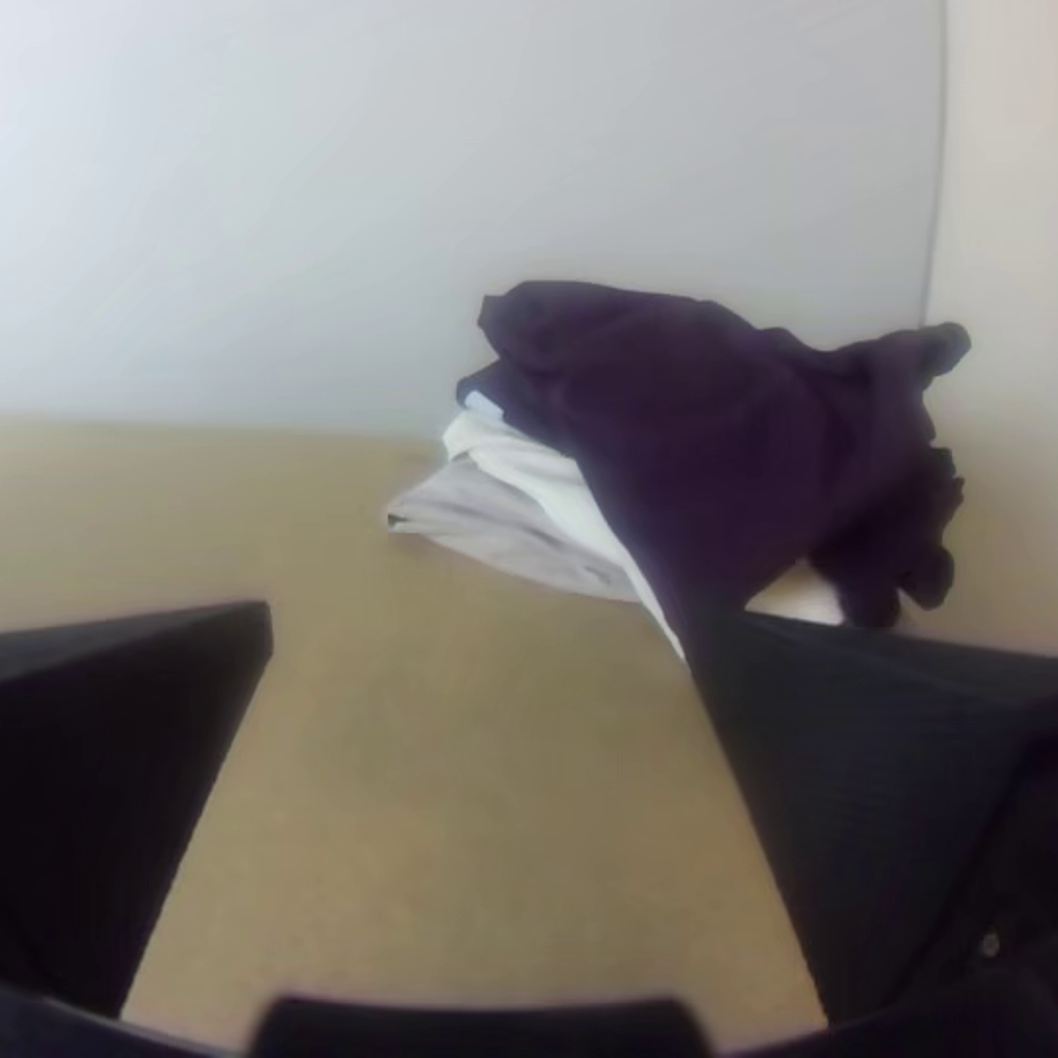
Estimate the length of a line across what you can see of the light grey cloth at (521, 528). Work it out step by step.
Actual size ≈ 4.3 cm
Opposite edges: (507, 570), (532, 500)
Apparent size = sqrt((532 - 507)^2 + (570 - 500)^2) = 74 px
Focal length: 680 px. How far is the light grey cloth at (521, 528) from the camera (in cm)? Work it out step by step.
Distance = focal length * actual size / apparent size = 680 * 4.3 / 74 = 39.5 cm
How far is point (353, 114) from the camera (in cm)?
64.3
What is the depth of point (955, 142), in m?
0.614
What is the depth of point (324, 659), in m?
0.299
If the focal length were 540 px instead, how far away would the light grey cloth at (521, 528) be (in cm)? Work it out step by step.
Distance = focal length * actual size / apparent size = 540 * 4.3 / 74 = 31.4 cm
